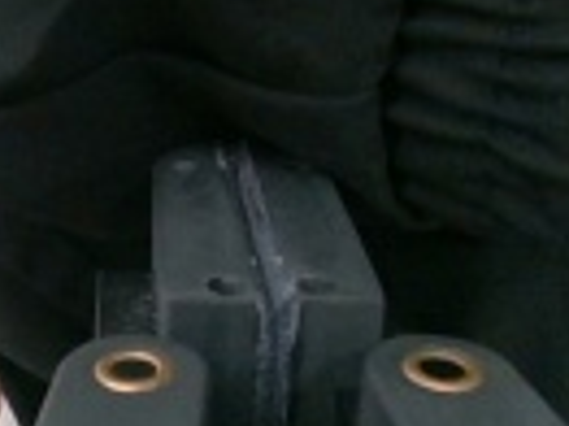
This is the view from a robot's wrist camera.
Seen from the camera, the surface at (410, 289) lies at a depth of 11.4 cm.
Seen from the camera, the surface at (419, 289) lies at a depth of 11.3 cm.
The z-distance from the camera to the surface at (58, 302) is 12.7 cm.
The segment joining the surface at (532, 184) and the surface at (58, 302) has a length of 6.4 cm.
